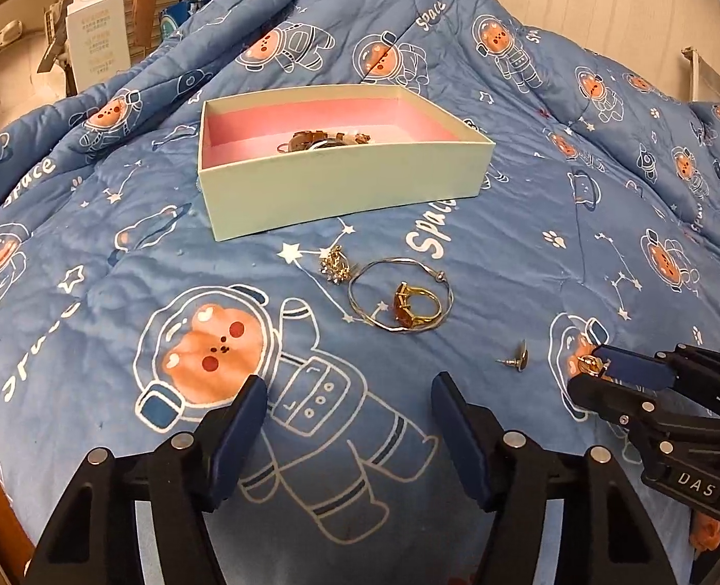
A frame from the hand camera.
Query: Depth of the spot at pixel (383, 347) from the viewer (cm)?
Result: 13.7cm.
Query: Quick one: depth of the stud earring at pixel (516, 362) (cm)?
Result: 13.8cm.
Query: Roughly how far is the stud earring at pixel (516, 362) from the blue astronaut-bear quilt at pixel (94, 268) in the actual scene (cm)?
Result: 24.6cm.
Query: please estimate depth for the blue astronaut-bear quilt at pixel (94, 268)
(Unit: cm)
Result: 14.4cm.
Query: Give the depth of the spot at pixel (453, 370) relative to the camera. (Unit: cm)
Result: 13.3cm.
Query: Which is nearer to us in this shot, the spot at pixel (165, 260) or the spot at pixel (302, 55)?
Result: The spot at pixel (165, 260).
